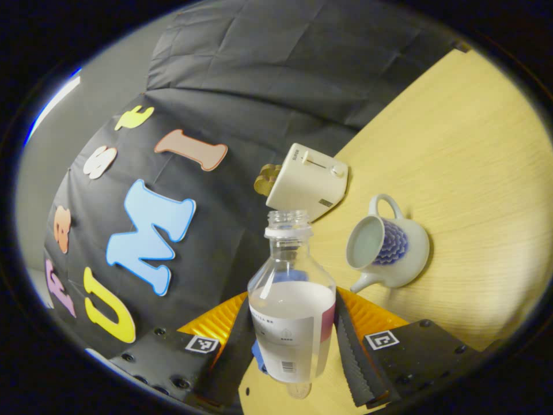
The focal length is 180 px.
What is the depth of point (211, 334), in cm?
7.1
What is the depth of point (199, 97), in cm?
69.7
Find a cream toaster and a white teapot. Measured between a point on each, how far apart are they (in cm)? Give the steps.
Cream toaster: at (309, 178), depth ≈ 39.0 cm
White teapot: at (387, 245), depth ≈ 13.4 cm
Difference in the image plane ≈ 11.7 cm
Depth difference = 39.0 - 13.4 = 25.6 cm
Total distance = sqrt(difference in the image plane^2 + depth difference^2) = sqrt(11.7^2 + 25.6^2) = 28.1 cm
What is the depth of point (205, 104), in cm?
70.0
